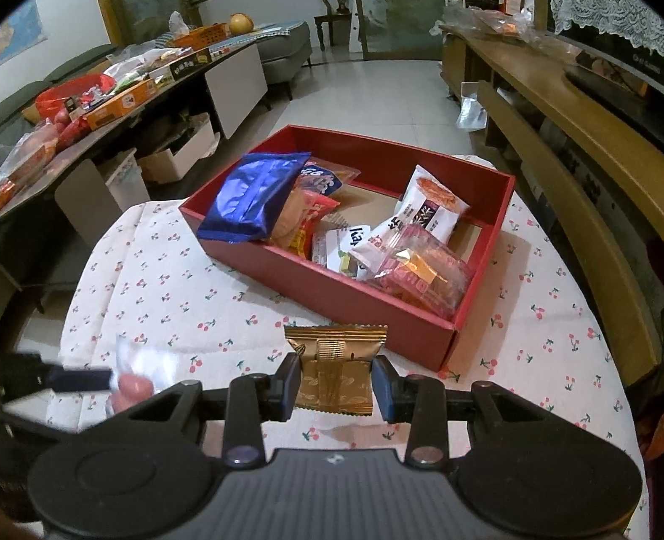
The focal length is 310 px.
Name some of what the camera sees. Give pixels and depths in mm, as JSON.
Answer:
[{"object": "gold foil snack packet", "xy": [336, 367], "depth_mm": 140}, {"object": "cluttered side table", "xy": [236, 86], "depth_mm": 1046}, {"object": "pink-wrapped packet", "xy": [424, 269], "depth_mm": 235}, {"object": "white cracker packet", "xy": [433, 206], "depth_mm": 277}]

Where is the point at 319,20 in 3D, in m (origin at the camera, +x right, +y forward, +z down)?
(-0.136, 2.559, -2.666)

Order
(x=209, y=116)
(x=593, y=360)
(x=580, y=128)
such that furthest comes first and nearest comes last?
(x=209, y=116)
(x=580, y=128)
(x=593, y=360)

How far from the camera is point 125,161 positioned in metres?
0.599

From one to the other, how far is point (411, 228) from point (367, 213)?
0.330ft

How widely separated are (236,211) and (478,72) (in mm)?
1096

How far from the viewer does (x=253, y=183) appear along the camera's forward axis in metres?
0.256

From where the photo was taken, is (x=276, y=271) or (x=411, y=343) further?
(x=276, y=271)

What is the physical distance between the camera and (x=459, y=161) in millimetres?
285

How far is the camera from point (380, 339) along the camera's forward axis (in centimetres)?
14.2

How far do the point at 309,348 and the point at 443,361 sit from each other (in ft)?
0.377

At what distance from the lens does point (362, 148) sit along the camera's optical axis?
0.342 m

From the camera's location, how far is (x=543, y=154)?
0.359 m

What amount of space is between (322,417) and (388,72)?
2142mm

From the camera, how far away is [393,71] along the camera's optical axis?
1.766m

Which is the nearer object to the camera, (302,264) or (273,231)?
(302,264)

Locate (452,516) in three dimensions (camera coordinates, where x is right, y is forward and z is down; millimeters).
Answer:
(19, 36, 39)

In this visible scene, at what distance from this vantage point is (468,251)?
294mm
